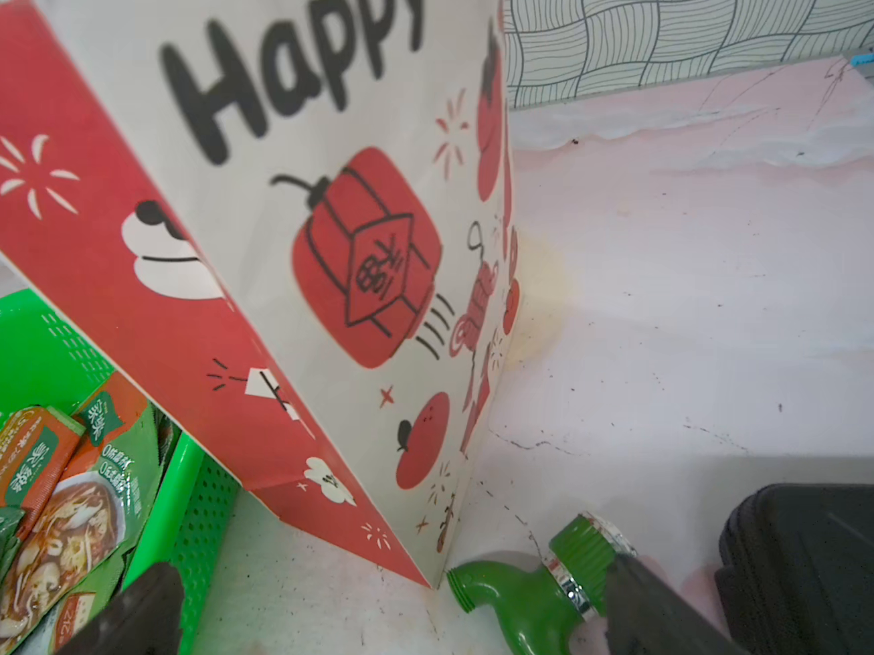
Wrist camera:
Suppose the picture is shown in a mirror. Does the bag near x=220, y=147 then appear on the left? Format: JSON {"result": "no"}
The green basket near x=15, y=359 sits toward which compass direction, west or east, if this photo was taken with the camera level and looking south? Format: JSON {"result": "east"}
